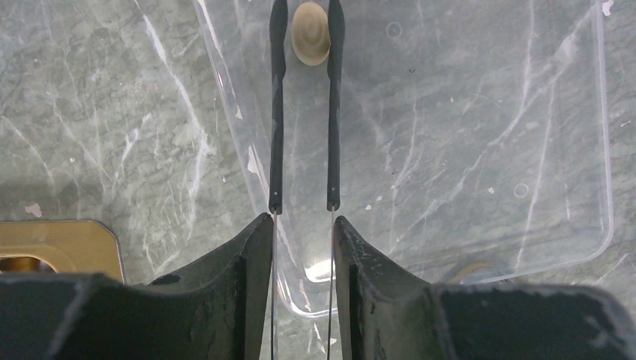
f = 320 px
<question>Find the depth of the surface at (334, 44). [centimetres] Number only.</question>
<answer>17.6</answer>
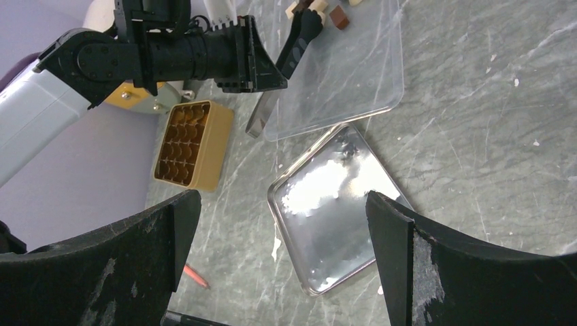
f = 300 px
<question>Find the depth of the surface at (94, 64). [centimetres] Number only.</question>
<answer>28.6</answer>
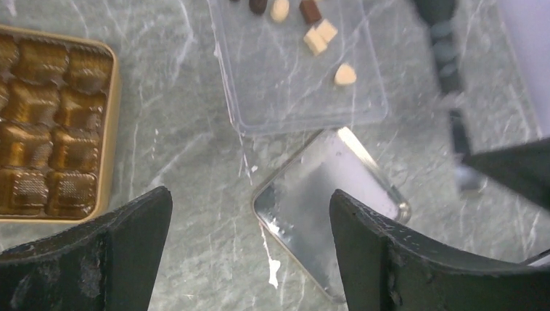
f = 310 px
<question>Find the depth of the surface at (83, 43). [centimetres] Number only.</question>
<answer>30.4</answer>
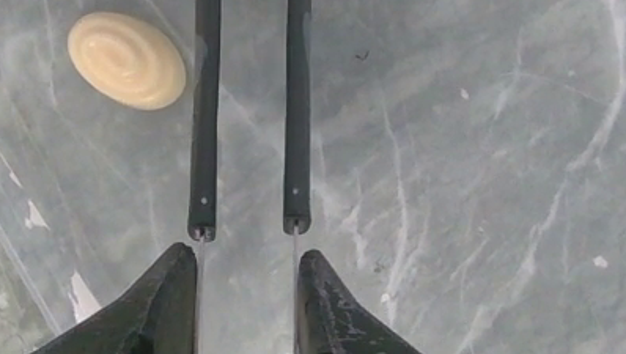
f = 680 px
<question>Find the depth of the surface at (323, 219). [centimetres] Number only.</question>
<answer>23.2</answer>
